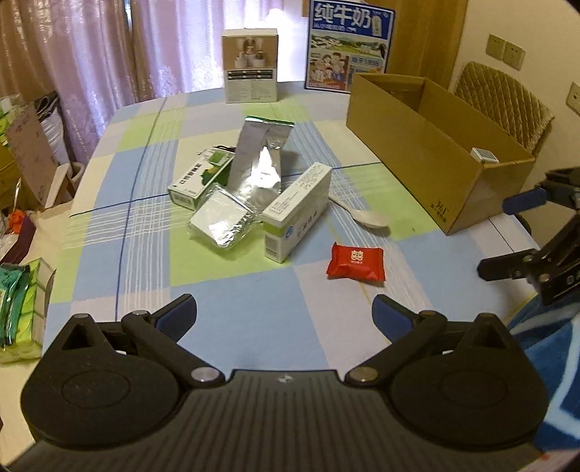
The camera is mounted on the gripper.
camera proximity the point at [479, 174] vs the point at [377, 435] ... the point at [377, 435]
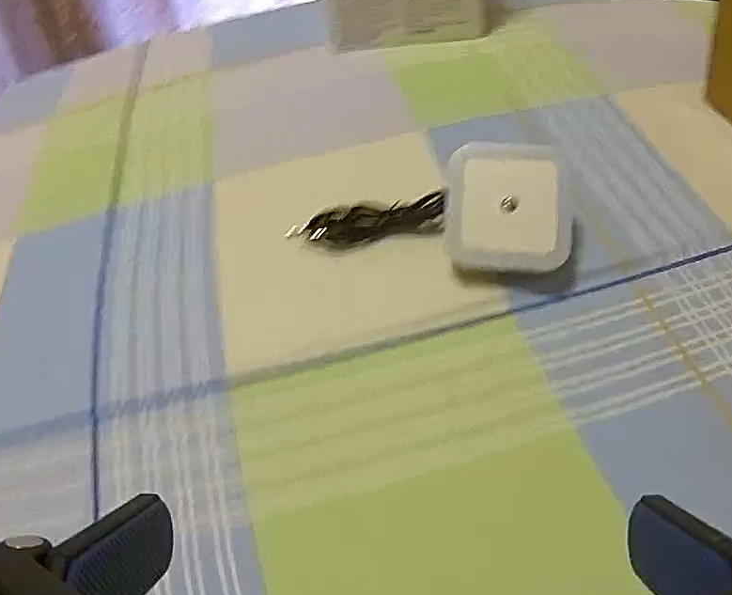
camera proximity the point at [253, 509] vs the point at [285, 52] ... the point at [253, 509]
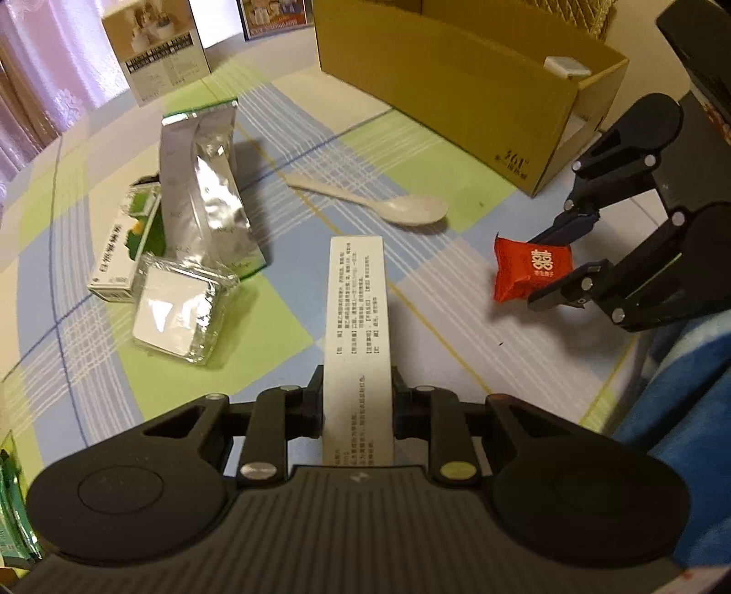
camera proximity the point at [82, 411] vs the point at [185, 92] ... the point at [82, 411]
